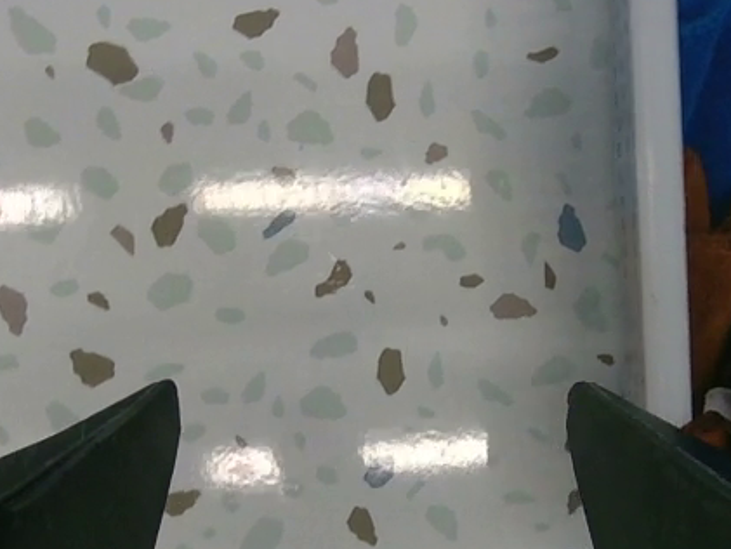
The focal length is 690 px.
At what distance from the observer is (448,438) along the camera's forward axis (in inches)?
11.99

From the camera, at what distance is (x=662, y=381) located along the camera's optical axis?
202 millimetres

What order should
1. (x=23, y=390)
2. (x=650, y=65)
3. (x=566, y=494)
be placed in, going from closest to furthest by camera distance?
(x=650, y=65) < (x=23, y=390) < (x=566, y=494)

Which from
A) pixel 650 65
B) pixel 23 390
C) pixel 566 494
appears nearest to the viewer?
pixel 650 65

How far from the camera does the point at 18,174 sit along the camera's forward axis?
0.941 feet

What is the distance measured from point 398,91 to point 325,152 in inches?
1.62

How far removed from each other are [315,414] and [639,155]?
171 mm

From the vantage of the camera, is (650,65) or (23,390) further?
(23,390)

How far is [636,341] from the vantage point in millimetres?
256

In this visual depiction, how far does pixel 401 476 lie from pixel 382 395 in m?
0.04

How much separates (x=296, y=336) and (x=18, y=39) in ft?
0.55

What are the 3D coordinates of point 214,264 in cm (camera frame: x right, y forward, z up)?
(-6.5, 29.4, 0.4)

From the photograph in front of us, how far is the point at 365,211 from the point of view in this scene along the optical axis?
30.0cm

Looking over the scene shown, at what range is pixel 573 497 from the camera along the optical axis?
1.017ft

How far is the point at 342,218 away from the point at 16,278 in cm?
13.9

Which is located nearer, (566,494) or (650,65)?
(650,65)

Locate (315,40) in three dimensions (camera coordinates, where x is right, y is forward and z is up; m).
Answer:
(-0.021, 0.297, 0.099)

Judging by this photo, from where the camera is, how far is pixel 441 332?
304 millimetres

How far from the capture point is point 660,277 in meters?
0.20

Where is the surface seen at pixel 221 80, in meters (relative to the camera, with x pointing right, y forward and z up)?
(-0.061, 0.294, 0.081)

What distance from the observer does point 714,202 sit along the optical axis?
259 millimetres

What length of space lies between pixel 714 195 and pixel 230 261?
0.20m
